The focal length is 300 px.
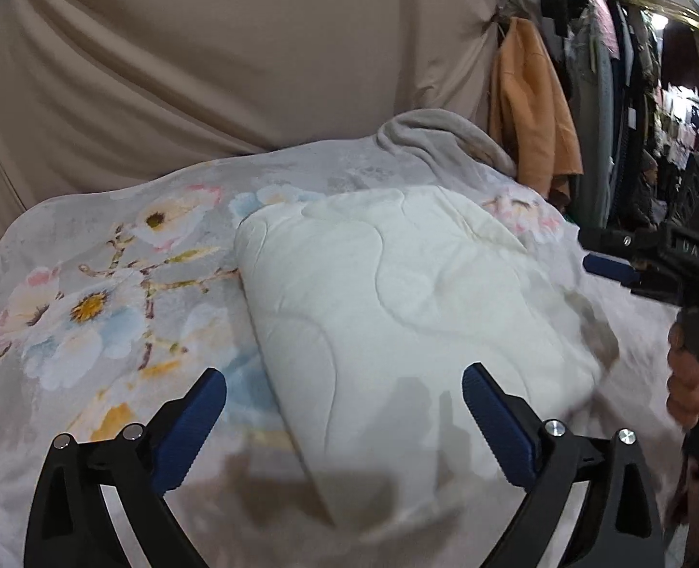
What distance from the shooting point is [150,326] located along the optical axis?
0.872 feet

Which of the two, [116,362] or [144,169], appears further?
[144,169]

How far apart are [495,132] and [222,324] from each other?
0.80 m

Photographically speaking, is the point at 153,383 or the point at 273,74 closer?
the point at 153,383

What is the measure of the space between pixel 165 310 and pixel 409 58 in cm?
72.2

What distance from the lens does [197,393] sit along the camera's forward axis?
0.08m

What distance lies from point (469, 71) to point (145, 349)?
2.916ft

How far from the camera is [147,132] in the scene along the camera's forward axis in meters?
0.43

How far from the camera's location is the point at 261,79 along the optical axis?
473mm

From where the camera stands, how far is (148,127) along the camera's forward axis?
0.43m

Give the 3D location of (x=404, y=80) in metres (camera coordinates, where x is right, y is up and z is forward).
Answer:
(0.139, 0.499, 0.596)

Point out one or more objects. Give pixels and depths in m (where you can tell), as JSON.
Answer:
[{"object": "orange garment", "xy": [530, 112], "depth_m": 0.540}, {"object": "beige draped cloth", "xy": [197, 88], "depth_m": 0.427}, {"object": "grey floral blanket", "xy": [101, 296], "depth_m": 0.296}, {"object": "cream quilted garment", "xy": [405, 316]}]

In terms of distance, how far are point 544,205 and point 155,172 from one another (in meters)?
0.82

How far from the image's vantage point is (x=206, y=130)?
19.86 inches

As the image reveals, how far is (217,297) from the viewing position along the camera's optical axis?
30.6cm

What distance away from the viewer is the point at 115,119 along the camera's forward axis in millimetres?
373

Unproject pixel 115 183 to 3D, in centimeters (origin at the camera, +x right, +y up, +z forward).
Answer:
(-50.4, 21.8, 46.5)
